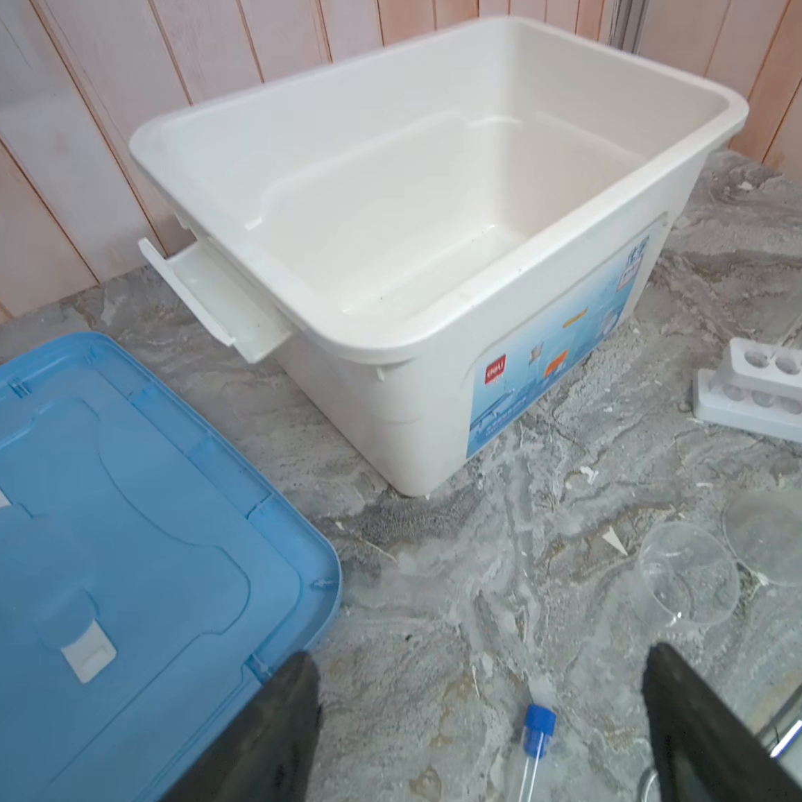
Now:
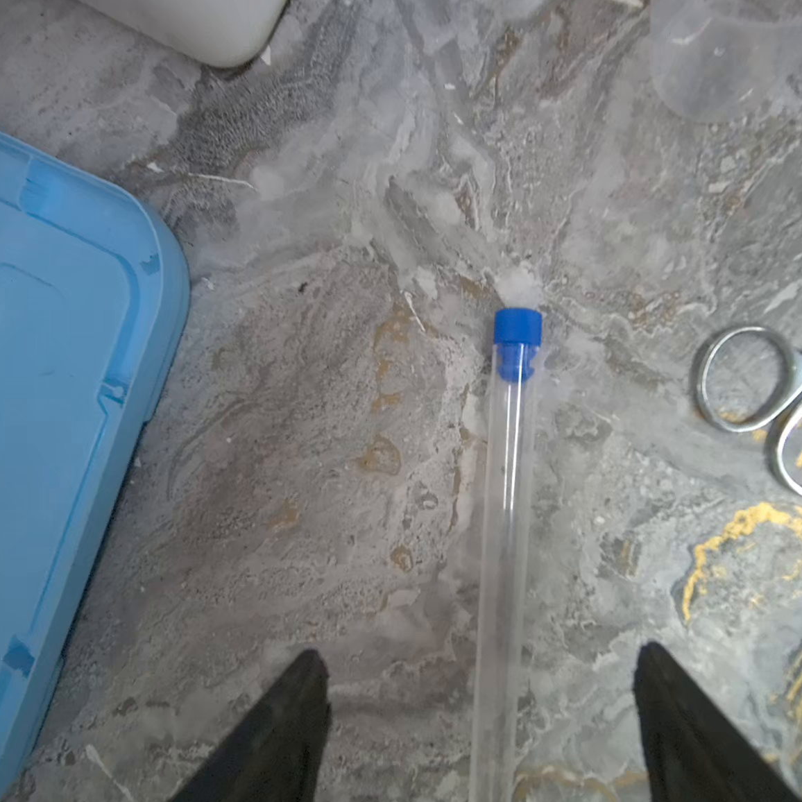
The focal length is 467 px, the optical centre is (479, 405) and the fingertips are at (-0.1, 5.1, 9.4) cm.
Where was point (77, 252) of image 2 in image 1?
[272, 558]
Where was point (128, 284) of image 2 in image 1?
[297, 592]
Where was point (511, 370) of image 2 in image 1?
[532, 748]
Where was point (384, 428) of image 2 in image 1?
[435, 761]
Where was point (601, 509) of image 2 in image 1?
out of view
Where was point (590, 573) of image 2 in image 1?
out of view
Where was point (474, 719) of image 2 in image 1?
out of view
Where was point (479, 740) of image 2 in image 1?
out of view
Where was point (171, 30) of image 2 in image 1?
[379, 460]
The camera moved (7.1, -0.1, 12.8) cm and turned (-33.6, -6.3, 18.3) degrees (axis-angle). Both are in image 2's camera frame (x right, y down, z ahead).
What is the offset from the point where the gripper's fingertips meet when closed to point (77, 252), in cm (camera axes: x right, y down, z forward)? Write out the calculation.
In image 1: (272, 558)
Lens distortion: small
Without the rotation = (272, 558) rotated by (33.6, 6.3, -18.3) degrees = (350, 325)
Disparity in x = 350 - 77 = 273 px
Pixels from centre = 350 - 479 = -129 px
Depth = (focal length · move right - pixels from centre · move ahead) / disparity = (467 · 7.1 - (-129) · 12.8) / 273 = (3315.7 - (-1651.2)) / 273 = 4966.9 / 273 = 18.2 cm
Right of the camera ≈ -15.7 cm
Down from the camera ≈ -5.6 cm
Offset = (right, down, depth) - fingertips = (-15.7, -5.6, 18.2) - (-0.1, 5.1, 9.4) = (-15.6, -10.7, 8.8) cm
Would the fingertips close on that exact spot? no
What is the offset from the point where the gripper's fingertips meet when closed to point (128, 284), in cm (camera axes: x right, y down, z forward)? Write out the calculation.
In image 1: (297, 592)
Lens distortion: small
Without the rotation = (297, 592) rotated by (33.6, 6.3, -18.3) degrees = (384, 345)
Disparity in x = 384 - 128 = 256 px
Pixels from centre = 384 - 479 = -95 px
Depth = (focal length · move right - pixels from centre · move ahead) / disparity = (467 · 7.1 - (-95) · 12.8) / 256 = (3315.7 - (-1216)) / 256 = 4531.7 / 256 = 17.7 cm
Right of the camera ≈ -13.3 cm
Down from the camera ≈ -4.3 cm
Offset = (right, down, depth) - fingertips = (-13.3, -4.3, 17.7) - (-0.1, 5.1, 9.4) = (-13.2, -9.4, 8.3) cm
Would the fingertips close on that exact spot? no
